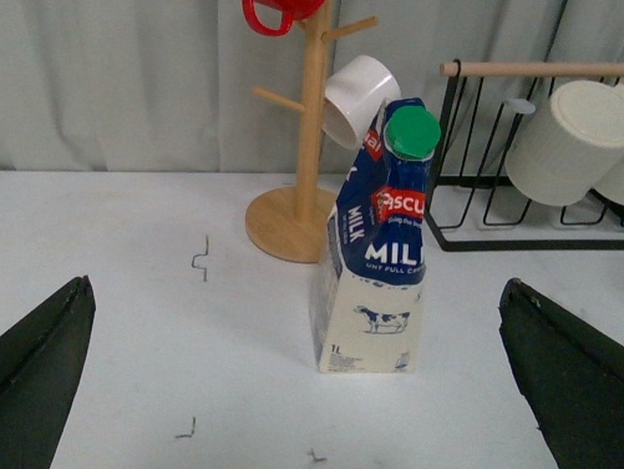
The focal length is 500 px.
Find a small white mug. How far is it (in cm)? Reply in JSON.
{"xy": [584, 129], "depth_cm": 41.1}
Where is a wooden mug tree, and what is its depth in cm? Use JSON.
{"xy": [285, 218], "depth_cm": 52.8}
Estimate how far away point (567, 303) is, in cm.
44.5
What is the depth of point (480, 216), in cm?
55.2
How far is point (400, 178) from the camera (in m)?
0.29
